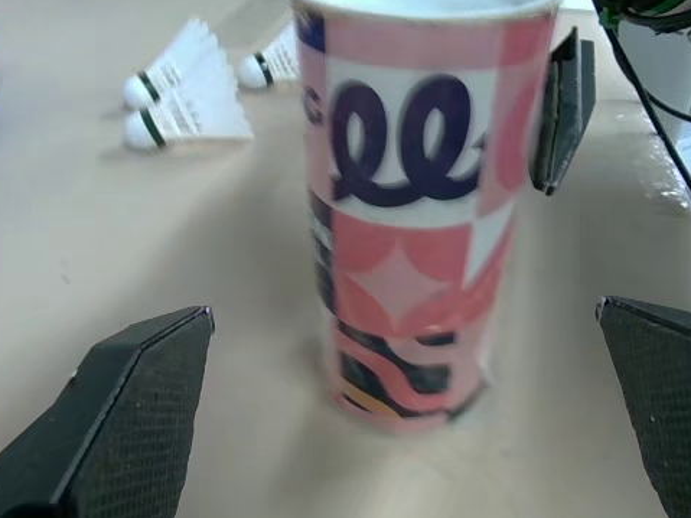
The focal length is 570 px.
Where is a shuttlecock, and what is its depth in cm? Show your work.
Pixel: (194, 41)
Edges: (128, 106), (208, 29)
Span in pixels = sqrt((208 - 128)**2 + (106 - 29)**2) = 111 px
True span ~ 8.5 cm
Depth = focal length * true span / span in pixels = 570 * 8.5 / 111 = 43.6 cm
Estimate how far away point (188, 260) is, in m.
0.283
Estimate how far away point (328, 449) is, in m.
0.198
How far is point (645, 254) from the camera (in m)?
0.287
